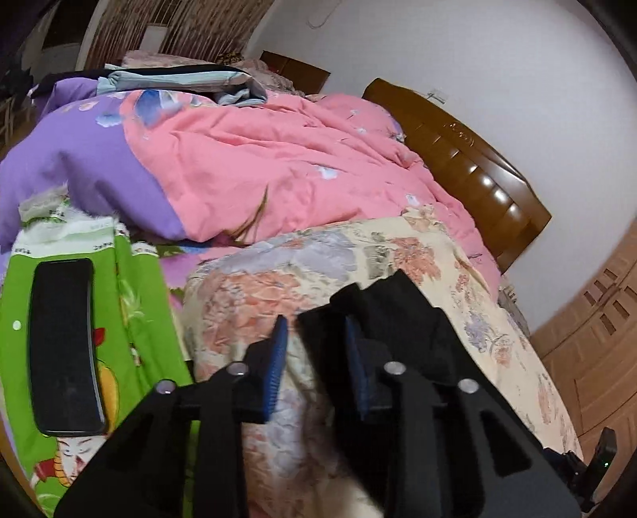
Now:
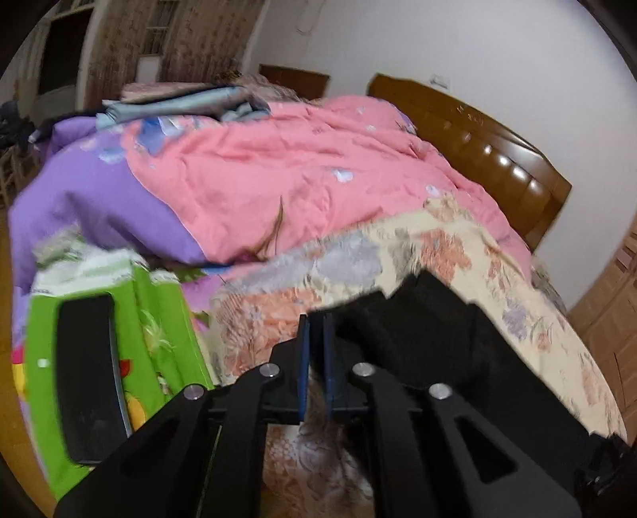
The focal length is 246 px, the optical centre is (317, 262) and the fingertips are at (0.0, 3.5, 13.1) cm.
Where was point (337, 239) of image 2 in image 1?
[316, 234]
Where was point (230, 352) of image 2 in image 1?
[208, 327]
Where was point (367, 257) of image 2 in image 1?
[344, 254]
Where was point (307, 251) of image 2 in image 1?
[288, 241]
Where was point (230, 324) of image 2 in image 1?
[210, 301]
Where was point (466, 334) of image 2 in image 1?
[428, 336]
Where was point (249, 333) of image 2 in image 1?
[230, 310]
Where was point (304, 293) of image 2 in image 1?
[284, 277]
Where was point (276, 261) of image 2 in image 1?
[257, 247]
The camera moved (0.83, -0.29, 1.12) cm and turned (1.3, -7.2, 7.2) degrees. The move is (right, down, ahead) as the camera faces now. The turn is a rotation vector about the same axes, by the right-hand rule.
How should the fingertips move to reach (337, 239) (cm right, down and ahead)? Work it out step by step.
Same point in image 1: (316, 234)
Lens distortion: small
Without the rotation = (316, 234) rotated by (-1.3, 7.2, -7.2) degrees = (344, 238)
Disparity in x = 344 - 337 = 7 px, too small to triangulate
Depth ≈ 22.8 cm
Right of the camera = (x - centre x) * depth / focal length = (337 - 317) * 22.8 / 246 = 1.9 cm
Down from the camera = (y - centre y) * depth / focal length = (239 - 262) * 22.8 / 246 = -2.1 cm
Offset = (right, down, depth) - fingertips = (1.9, -2.1, 22.8) - (0.0, 3.5, 13.1) = (1.9, -5.6, 9.7) cm
Would the fingertips close on that exact spot? no
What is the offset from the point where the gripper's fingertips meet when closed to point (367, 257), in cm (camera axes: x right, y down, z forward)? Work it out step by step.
Same point in image 1: (344, 254)
Lens distortion: small
Without the rotation = (344, 254) rotated by (-1.3, 7.2, -7.2) degrees = (375, 254)
Disparity in x = 375 - 367 = 8 px, too small to triangulate
Depth ≈ 20.6 cm
Right of the camera = (x - centre x) * depth / focal length = (367 - 317) * 20.6 / 246 = 4.2 cm
Down from the camera = (y - centre y) * depth / focal length = (257 - 262) * 20.6 / 246 = -0.4 cm
Offset = (right, down, depth) - fingertips = (4.2, -0.4, 20.6) - (0.0, 3.5, 13.1) = (4.2, -3.9, 7.5) cm
Would the fingertips close on that exact spot? no
